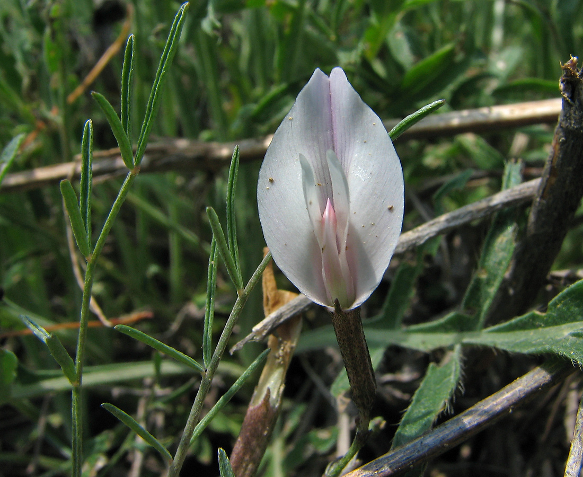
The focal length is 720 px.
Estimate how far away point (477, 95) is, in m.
0.12
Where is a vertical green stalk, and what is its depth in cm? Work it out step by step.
Pixel: (85, 319)
Edges: (73, 476), (129, 173)
Size in the image = sqrt((129 - 73)^2 + (476 - 173)^2) = 308 px
Physical size ≈ 2.9 cm
Distance from the camera = focal length * physical size / size in the image = 720 * 2.9 / 308 = 6.8 cm
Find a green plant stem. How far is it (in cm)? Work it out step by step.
Pixel: (211, 370)
Edges: (169, 475), (267, 255)
Size in the image = sqrt((267 - 169)^2 + (475 - 255)^2) = 241 px
Physical size ≈ 2.3 cm
Distance from the camera = focal length * physical size / size in the image = 720 * 2.3 / 241 = 6.9 cm
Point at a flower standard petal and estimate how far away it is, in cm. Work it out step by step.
Pixel: (333, 176)
Edges: (333, 70), (333, 304)
Size in the image = 304 - 70 = 234 px
Physical size ≈ 2.1 cm
Distance from the camera = focal length * physical size / size in the image = 720 * 2.1 / 234 = 6.5 cm
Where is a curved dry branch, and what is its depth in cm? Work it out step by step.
Pixel: (408, 244)
Edges: (231, 349), (538, 179)
Size in the image = sqrt((538 - 231)^2 + (349 - 179)^2) = 351 px
Physical size ≈ 4.4 cm
Distance from the camera = focal length * physical size / size in the image = 720 * 4.4 / 351 = 9.0 cm
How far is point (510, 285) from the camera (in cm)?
9.2
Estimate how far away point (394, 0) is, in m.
0.11
